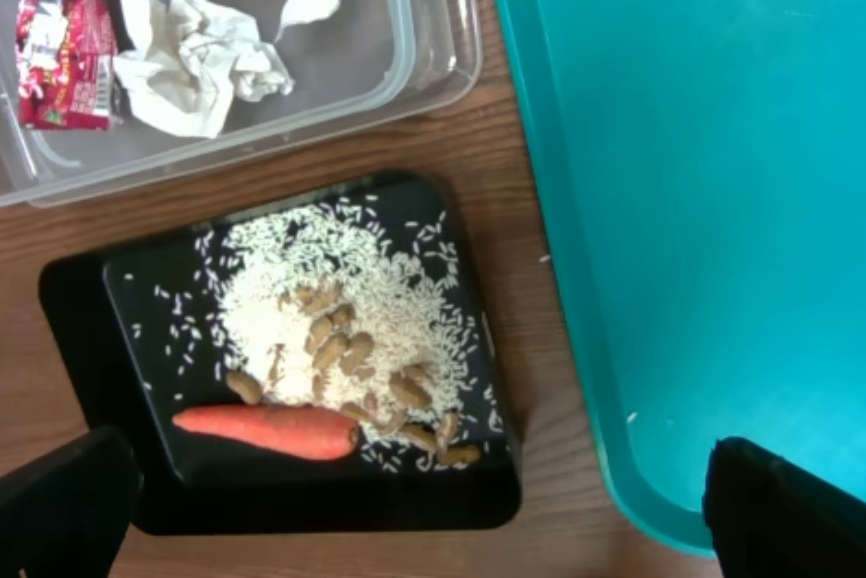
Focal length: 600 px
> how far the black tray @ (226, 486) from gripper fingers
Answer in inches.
Around 14.1 in
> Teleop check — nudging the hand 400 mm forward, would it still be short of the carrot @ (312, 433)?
Nope
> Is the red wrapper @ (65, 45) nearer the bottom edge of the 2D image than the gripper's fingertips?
Nope
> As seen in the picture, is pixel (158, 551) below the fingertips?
Yep
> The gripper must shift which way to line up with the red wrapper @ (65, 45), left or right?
Left
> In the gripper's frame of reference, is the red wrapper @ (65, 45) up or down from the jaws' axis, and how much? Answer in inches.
Up 1.1 in
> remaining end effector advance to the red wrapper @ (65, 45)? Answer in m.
Around 0.274 m
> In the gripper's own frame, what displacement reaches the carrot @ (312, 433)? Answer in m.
Left 0.063 m, then down 0.174 m, then forward 0.190 m
